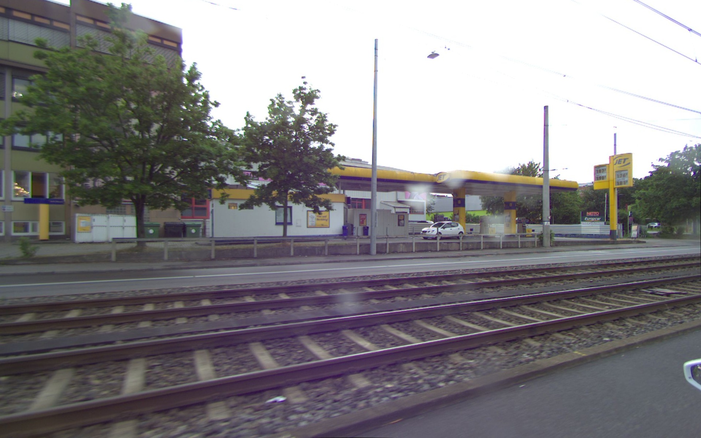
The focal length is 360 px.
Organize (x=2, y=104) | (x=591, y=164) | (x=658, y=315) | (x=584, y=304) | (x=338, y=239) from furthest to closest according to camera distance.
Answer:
1. (x=591, y=164)
2. (x=2, y=104)
3. (x=338, y=239)
4. (x=584, y=304)
5. (x=658, y=315)

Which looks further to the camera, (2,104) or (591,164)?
(591,164)

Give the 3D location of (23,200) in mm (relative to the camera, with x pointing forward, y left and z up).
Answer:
(24103, 22082, 1383)

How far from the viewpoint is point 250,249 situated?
713 inches

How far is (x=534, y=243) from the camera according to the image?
2829 cm

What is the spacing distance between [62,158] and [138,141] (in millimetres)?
2542

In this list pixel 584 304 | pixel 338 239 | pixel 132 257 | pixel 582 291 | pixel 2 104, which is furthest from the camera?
pixel 2 104

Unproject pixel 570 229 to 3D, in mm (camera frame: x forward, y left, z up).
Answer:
(43335, -26202, -894)

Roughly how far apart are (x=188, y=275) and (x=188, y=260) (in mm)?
4496

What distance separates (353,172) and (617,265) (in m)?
16.9

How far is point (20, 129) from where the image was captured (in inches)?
494

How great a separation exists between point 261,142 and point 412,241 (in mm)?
10753

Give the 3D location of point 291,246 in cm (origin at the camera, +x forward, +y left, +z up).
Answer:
(1907, 325, -128)

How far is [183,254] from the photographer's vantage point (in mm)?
16705

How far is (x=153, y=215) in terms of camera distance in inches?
1085

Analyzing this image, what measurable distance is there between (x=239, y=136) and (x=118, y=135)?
5228mm

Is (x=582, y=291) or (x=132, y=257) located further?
(x=132, y=257)

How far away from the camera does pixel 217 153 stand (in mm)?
16391

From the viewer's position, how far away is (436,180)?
29473 millimetres

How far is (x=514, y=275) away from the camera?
36.7 ft

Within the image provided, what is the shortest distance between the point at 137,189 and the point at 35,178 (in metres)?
23.4

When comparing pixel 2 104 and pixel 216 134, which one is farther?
pixel 2 104

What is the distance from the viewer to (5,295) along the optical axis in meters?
6.91
